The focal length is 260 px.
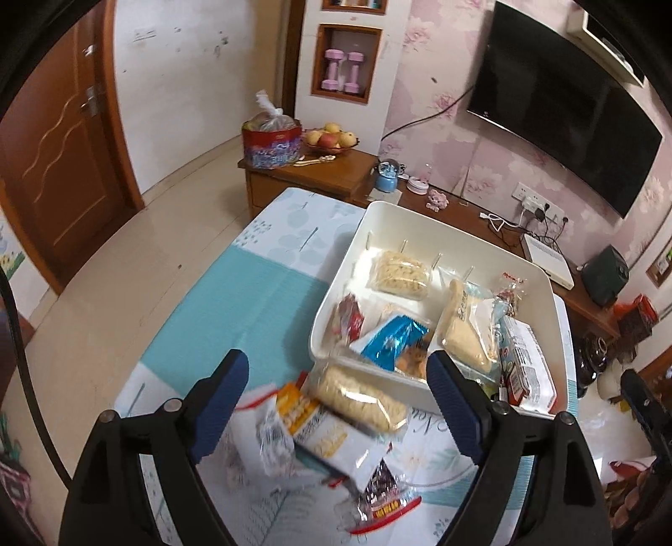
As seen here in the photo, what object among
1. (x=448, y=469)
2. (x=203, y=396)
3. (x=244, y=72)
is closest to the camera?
(x=203, y=396)

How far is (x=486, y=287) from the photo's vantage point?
0.376m

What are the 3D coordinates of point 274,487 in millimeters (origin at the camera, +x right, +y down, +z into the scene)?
(-61, 204, 197)

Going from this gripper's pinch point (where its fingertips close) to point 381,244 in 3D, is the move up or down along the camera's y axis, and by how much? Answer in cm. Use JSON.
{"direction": "up", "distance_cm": 9.9}

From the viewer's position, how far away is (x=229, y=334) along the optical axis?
299 millimetres

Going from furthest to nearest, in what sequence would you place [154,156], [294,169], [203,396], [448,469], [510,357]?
[154,156]
[294,169]
[510,357]
[448,469]
[203,396]

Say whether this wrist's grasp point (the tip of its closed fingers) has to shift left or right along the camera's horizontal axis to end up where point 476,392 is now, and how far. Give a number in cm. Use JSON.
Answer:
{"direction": "right", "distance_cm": 5.0}

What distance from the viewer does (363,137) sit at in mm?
1085

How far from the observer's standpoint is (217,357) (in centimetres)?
27.8

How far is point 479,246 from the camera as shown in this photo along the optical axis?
0.341 metres

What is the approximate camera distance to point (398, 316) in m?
0.286

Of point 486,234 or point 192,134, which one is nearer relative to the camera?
point 486,234

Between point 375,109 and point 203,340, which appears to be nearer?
point 203,340

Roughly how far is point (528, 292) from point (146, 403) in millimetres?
572

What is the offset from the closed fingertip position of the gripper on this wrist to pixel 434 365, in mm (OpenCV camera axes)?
(43, -1, -30)

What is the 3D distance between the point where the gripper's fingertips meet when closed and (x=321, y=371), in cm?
8.7

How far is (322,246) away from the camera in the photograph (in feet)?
1.345

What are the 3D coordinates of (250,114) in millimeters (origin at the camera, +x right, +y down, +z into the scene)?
(-836, -1705, 2073)

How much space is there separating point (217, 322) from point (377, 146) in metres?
1.127

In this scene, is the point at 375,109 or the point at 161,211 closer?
the point at 375,109

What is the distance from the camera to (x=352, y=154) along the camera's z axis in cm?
106.7

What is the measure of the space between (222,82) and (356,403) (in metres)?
2.416

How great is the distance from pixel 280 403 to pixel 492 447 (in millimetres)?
211

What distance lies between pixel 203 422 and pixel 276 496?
0.210 metres

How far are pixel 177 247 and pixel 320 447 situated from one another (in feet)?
4.600

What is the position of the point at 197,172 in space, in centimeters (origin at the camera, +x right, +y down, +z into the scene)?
(-112.5, -92.2, 176.3)

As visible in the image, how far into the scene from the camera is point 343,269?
28.6cm
